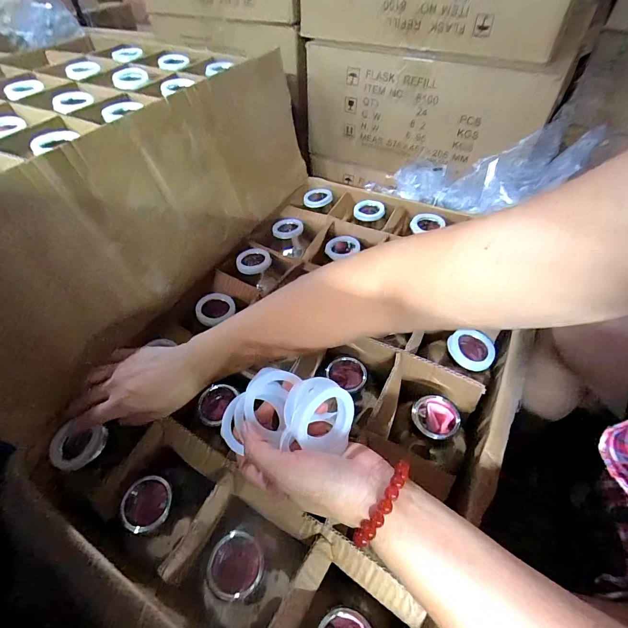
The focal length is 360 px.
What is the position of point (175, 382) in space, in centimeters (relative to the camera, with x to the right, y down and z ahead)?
(-13.8, 6.8, 35.7)

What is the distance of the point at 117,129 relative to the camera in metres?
0.443

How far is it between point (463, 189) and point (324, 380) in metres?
0.507

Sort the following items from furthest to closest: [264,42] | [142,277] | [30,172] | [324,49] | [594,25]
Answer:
[594,25] → [264,42] → [324,49] → [142,277] → [30,172]

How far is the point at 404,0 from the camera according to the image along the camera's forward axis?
1.874 ft

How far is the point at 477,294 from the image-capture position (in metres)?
0.263

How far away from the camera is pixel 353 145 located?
0.776 m

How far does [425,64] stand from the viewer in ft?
2.016

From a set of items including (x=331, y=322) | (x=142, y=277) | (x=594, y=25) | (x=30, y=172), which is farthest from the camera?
(x=594, y=25)

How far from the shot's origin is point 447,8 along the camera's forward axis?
21.87 inches

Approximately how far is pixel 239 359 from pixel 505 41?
2.487 feet

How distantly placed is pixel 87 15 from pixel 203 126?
2367 mm

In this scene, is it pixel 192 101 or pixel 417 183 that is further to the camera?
pixel 417 183

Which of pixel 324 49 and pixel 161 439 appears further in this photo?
pixel 324 49

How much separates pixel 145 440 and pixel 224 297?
8.74 inches

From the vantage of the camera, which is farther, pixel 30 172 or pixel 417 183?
pixel 417 183

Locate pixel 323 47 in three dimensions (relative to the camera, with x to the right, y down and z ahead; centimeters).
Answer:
(1.8, -50.3, 67.8)

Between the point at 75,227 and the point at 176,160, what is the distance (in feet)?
0.556

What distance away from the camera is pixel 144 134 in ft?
1.524

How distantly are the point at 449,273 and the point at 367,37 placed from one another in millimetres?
614

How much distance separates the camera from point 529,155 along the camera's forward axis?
614mm

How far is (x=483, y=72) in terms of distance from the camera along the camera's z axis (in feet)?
1.890

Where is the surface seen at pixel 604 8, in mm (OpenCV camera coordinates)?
(947, -997, 1173)
